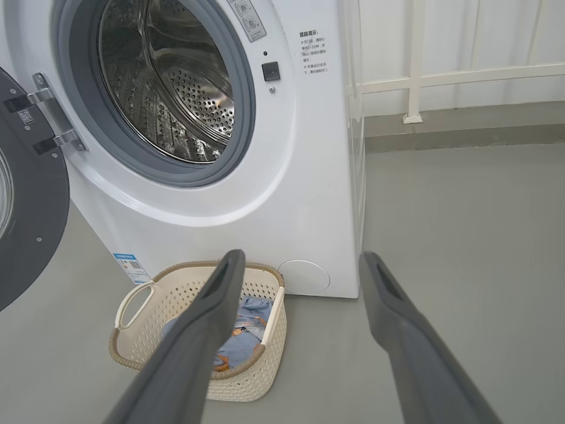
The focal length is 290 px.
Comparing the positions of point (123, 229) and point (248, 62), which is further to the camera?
point (123, 229)

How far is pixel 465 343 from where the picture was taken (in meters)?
0.47

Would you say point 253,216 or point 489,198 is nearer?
point 253,216

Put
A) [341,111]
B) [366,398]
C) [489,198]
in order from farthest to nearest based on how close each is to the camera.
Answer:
[489,198] > [366,398] > [341,111]

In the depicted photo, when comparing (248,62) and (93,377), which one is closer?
(248,62)

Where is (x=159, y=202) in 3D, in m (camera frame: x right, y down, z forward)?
(-0.234, -0.018, 0.559)

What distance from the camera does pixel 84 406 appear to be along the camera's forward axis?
0.52 metres

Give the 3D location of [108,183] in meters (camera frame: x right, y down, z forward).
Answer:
(-0.331, -0.054, 0.557)

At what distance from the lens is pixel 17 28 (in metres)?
0.41

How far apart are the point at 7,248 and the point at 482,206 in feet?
3.26

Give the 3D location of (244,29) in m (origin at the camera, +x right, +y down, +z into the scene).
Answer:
(-0.046, -0.219, 0.345)

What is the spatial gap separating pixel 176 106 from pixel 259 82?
1.278 ft

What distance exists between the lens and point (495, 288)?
0.54 m

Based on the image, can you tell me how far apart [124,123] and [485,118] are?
1.14 m

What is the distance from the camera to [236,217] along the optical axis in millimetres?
514

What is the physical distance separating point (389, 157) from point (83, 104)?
934 mm

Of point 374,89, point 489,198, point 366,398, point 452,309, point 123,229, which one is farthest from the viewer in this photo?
point 374,89

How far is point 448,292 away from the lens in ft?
1.82

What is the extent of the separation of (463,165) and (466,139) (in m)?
0.14

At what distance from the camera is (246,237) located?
53.4cm

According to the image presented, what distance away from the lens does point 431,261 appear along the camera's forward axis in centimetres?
62.6

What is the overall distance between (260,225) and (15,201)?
0.38 meters

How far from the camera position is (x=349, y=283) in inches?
21.21
